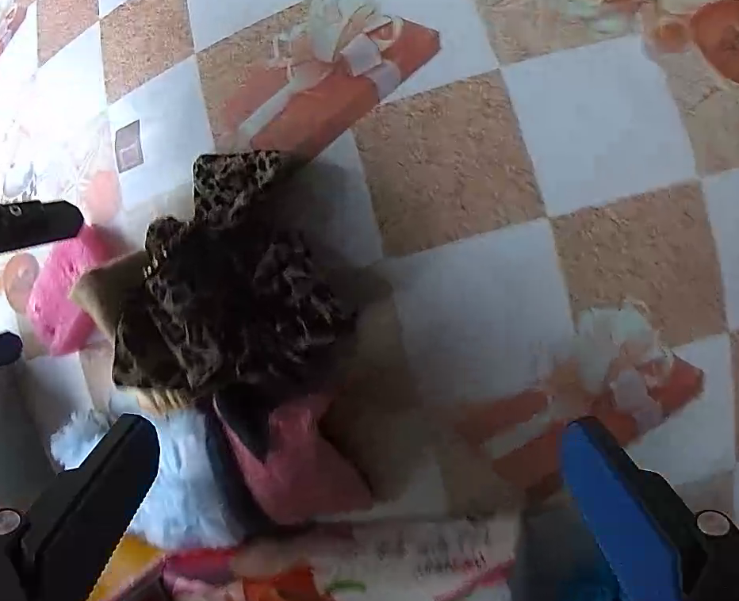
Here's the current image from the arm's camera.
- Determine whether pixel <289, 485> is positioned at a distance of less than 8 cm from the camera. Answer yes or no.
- No
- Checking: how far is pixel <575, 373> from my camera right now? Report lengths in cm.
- 18 cm
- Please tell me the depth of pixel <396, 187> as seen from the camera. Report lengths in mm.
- 190 mm
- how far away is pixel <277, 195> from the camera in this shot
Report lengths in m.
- 0.20 m
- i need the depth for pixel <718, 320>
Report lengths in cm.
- 16 cm
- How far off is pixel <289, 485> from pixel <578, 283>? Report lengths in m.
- 0.13 m
